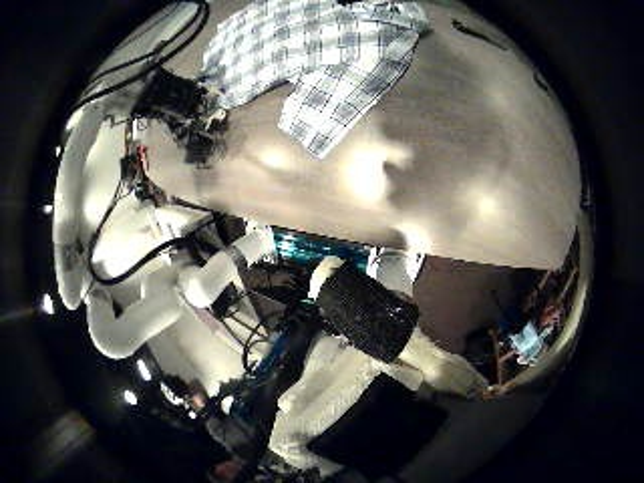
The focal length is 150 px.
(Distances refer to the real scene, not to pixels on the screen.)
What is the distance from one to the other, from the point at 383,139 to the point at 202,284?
483 mm

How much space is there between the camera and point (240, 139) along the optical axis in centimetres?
29.7

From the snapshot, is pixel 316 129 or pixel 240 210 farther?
pixel 240 210

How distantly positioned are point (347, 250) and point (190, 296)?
1.446ft

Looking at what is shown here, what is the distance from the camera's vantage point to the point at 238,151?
31.5 cm

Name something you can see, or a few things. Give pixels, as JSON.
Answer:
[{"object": "wooden table", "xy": [463, 162]}, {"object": "checked shirt", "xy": [323, 61]}]

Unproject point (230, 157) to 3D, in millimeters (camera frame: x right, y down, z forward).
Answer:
(-224, -207, 333)

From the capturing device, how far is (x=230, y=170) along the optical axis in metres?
0.353

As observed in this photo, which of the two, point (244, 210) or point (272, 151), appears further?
point (244, 210)

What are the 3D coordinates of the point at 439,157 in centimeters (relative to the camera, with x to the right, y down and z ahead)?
(18.7, -12.2, 17.3)

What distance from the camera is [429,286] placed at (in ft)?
3.560

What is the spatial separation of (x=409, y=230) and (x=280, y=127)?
12.22 inches

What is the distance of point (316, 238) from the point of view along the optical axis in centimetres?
45.7

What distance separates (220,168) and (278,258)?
1.215 ft

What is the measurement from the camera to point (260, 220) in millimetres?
393

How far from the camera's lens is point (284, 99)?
0.219 metres

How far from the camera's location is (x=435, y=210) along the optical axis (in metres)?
0.212

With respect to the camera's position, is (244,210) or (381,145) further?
(244,210)
